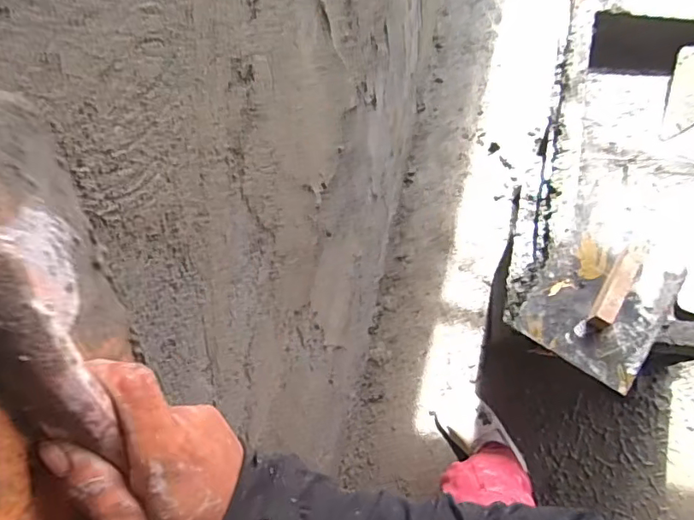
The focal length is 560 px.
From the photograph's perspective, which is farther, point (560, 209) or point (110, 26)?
point (560, 209)

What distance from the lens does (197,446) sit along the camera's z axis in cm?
30.7

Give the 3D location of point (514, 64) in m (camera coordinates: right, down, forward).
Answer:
(0.521, -0.595, 1.697)

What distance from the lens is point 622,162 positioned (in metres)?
1.104

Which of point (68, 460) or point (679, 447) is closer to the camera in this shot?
point (68, 460)

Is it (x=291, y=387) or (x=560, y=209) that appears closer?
(x=291, y=387)

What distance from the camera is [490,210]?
1.575 meters

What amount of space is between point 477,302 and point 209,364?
1099mm

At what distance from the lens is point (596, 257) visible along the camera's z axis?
962 millimetres

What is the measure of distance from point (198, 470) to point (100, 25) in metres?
0.239

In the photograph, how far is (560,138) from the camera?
1056mm

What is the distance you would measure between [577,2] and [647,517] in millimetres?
1217

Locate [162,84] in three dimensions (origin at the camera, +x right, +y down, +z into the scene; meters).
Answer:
(-0.114, -0.110, 0.386)

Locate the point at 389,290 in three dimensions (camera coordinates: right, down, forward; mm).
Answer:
(124, 87, 1547)

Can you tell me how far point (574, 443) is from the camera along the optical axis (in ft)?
4.429

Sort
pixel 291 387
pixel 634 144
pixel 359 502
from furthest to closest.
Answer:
pixel 634 144 → pixel 291 387 → pixel 359 502

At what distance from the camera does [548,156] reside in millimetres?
1074

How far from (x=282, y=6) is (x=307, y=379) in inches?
21.81

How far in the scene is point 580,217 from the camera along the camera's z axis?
0.980 meters

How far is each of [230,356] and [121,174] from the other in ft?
0.864

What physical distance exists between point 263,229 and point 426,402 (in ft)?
3.247

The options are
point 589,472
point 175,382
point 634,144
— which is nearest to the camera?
point 175,382

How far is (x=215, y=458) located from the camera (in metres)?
0.314
